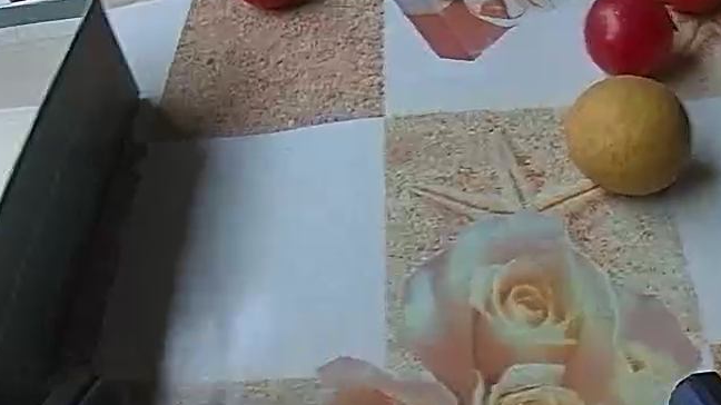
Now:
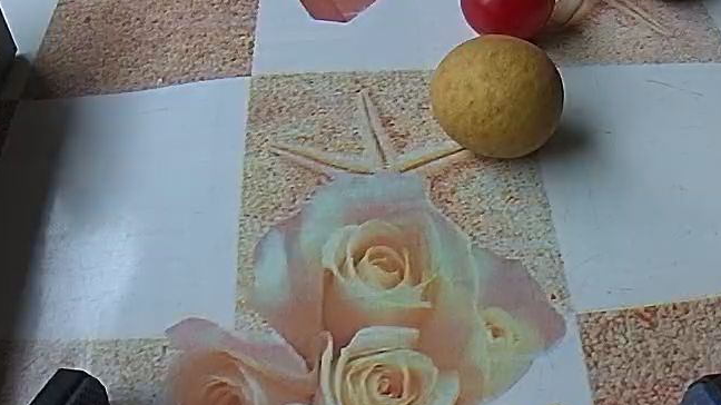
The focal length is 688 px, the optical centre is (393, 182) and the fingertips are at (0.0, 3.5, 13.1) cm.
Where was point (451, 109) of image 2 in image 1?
[589, 149]
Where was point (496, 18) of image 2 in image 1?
[621, 55]
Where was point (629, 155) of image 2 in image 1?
out of view
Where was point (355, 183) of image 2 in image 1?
[497, 222]
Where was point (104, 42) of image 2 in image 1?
[229, 83]
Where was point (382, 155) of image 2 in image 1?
[520, 194]
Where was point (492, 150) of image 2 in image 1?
[626, 188]
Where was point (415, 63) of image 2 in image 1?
[544, 101]
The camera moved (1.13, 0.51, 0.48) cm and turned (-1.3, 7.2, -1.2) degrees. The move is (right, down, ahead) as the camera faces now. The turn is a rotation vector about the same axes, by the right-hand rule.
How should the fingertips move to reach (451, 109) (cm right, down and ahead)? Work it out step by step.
In image 1: (589, 149)
Lens distortion: too large to triangulate
Estimated depth ≈ 13.7 cm
Right of the camera = (x - centre x) · depth / focal length = (451 - 393) · 13.7 / 688 = 1.2 cm
Down from the camera = (y - centre y) · depth / focal length = (109 - 182) · 13.7 / 688 = -1.5 cm
Offset = (right, down, depth) - fingertips = (1.2, -1.5, 13.7) - (0.0, 3.5, 13.1) = (1.2, -5.0, 0.6) cm
Between the fingers? no
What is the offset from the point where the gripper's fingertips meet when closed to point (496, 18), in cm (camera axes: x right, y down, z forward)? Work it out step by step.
In image 1: (621, 55)
Lens distortion: too large to triangulate
Estimated depth ≈ 16.0 cm
Right of the camera = (x - centre x) · depth / focal length = (496 - 393) · 16.0 / 688 = 2.4 cm
Down from the camera = (y - centre y) · depth / focal length = (18 - 182) · 16.0 / 688 = -3.8 cm
Offset = (right, down, depth) - fingertips = (2.4, -3.8, 16.0) - (0.0, 3.5, 13.1) = (2.4, -7.3, 2.9) cm
Between the fingers? no
